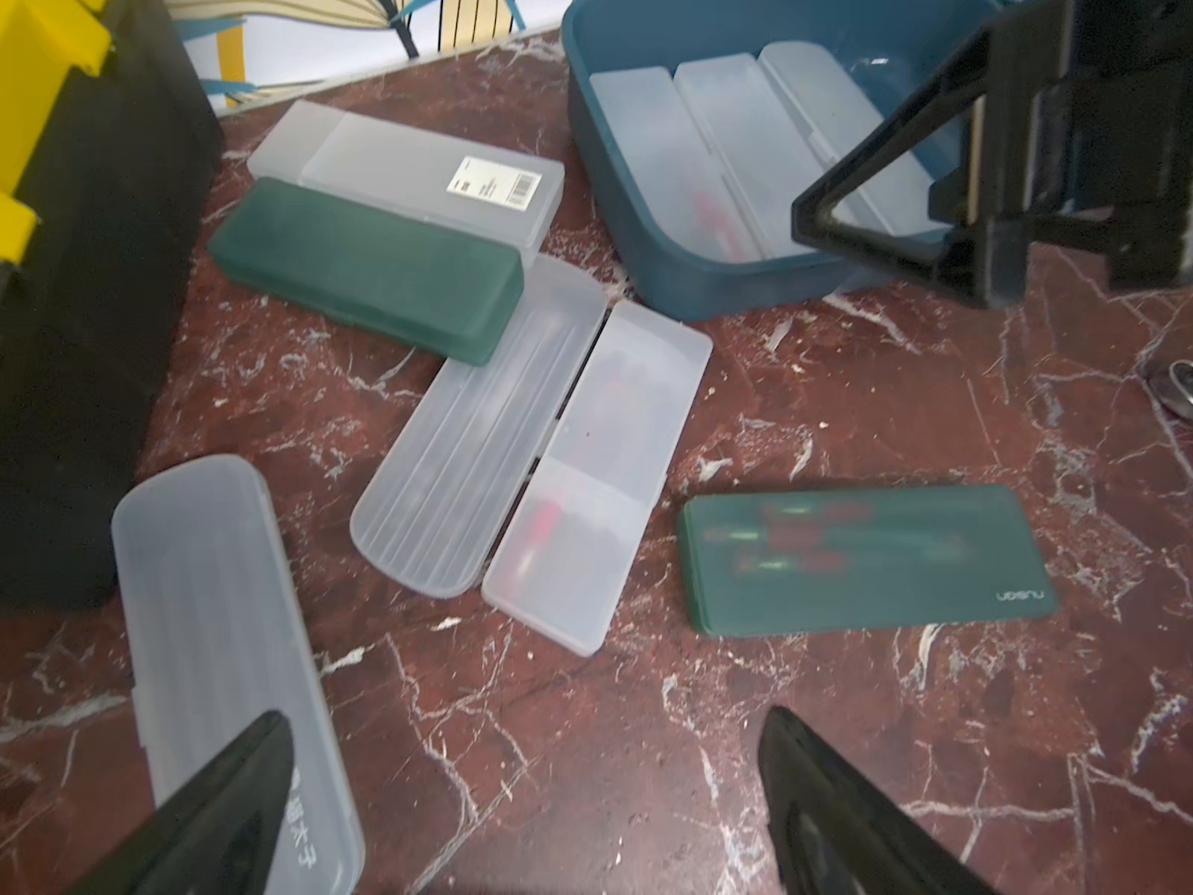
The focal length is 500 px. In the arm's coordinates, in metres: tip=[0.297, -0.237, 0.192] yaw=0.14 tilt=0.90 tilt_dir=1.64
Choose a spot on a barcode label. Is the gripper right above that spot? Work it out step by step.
Barcode label: pixel (488, 181)
Going straight down, the gripper lands at: (490, 702)
Gap right in the picture ≈ -0.011 m
Gap up in the picture ≈ 0.293 m
Picture right, in the arm's axes = (cos(yaw), sin(yaw)) = (cos(0.14), sin(0.14)) = (0.990, 0.140)
Picture up, in the arm's axes = (-sin(yaw), cos(yaw)) = (-0.140, 0.990)
Move = gap right × picture right + gap up × picture up = -0.011 × (0.990, 0.140) + 0.293 × (-0.140, 0.990) = (-0.052, 0.289) m
New position = tip + move = (0.297, -0.237) + (-0.052, 0.289) = (0.245, 0.052) m
Length of the move = √((-0.052)² + 0.289²) = 0.294 m
Lined up (within 0.02 m)? 0.294 ≥ 0.02, so no
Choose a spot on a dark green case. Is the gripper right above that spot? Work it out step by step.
Dark green case: pixel (413, 281)
Going straight down, the gripper lands at: (490, 702)
Gap right in the picture ≈ -0.054 m
Gap up in the picture ≈ 0.215 m
Picture right, in the arm's axes = (cos(yaw), sin(yaw)) = (cos(0.14), sin(0.14)) = (0.990, 0.140)
Picture up, in the arm's axes = (-sin(yaw), cos(yaw)) = (-0.140, 0.990)
Move = gap right × picture right + gap up × picture up = -0.054 × (0.990, 0.140) + 0.215 × (-0.140, 0.990) = (-0.084, 0.205) m
New position = tip + move = (0.297, -0.237) + (-0.084, 0.205) = (0.213, -0.032) m
Length of the move = √((-0.084)² + 0.205²) = 0.222 m
Lined up (within 0.02 m)? 0.222 ≥ 0.02, so no
